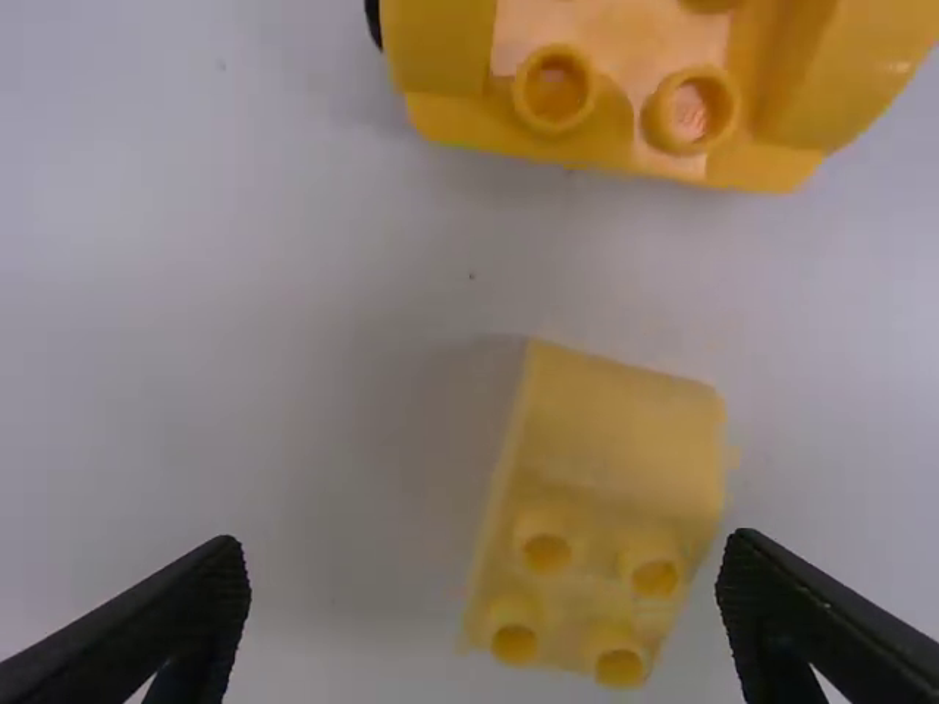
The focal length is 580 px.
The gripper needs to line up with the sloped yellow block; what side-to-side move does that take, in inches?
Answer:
Right: 0.6 in.
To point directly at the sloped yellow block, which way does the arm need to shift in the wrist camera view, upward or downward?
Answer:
Up.
